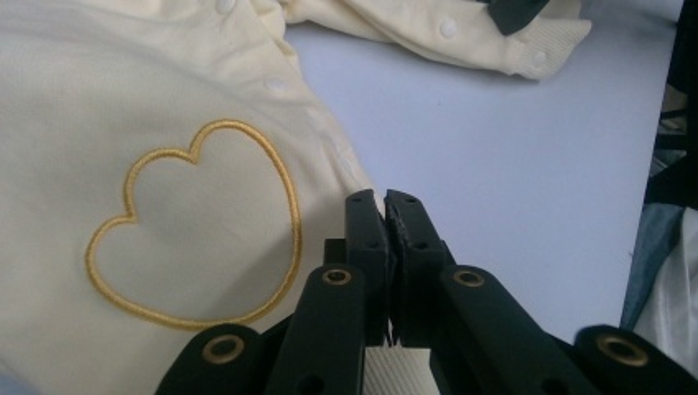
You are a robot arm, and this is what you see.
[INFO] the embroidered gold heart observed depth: 5 in
